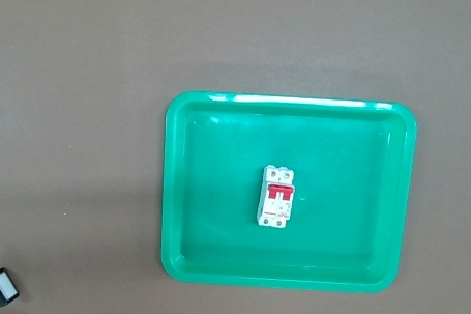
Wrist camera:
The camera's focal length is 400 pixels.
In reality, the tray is 32.9 cm wide.
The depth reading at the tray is 55.6 cm.
